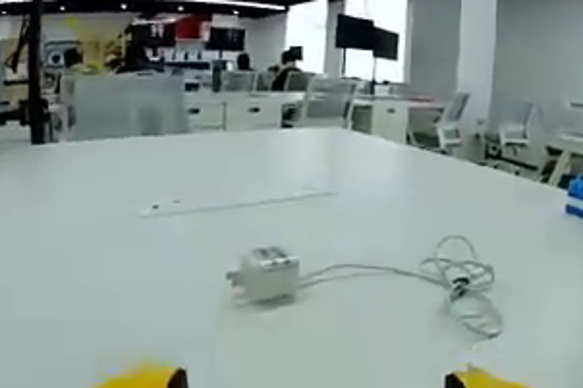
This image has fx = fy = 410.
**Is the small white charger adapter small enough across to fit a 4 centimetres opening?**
no

